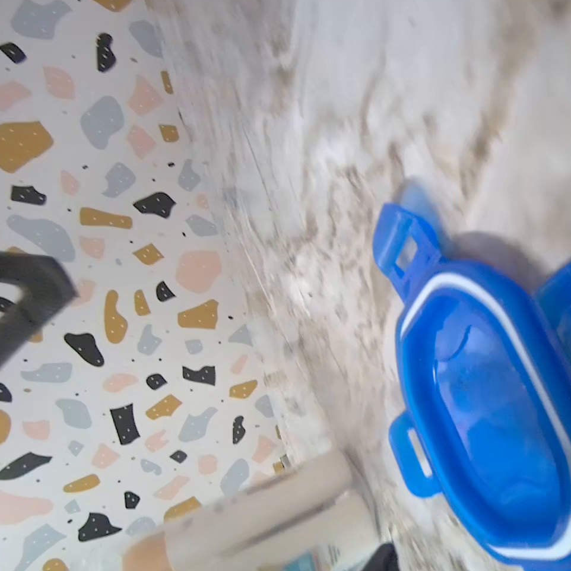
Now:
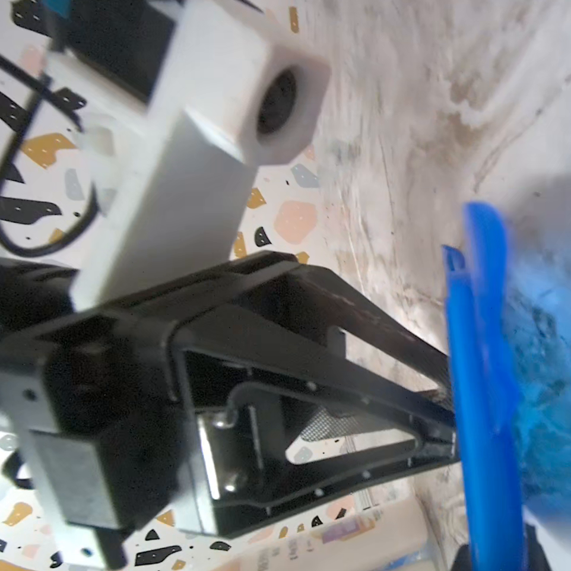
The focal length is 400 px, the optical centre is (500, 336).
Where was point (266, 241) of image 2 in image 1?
[170, 295]
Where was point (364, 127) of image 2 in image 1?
[232, 132]
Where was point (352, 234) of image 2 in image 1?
[247, 246]
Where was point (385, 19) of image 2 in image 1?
[226, 27]
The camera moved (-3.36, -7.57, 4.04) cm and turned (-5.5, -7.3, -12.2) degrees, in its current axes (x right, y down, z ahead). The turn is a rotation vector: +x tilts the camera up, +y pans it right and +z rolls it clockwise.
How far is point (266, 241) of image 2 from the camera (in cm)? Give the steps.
In image 1: (170, 295)
Lens distortion: small, but non-square pixels can throw off triangulation
Estimated depth ≈ 57.4 cm
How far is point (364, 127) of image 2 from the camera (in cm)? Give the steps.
In image 1: (232, 132)
Lens distortion: small, but non-square pixels can throw off triangulation
Estimated depth ≈ 25.0 cm
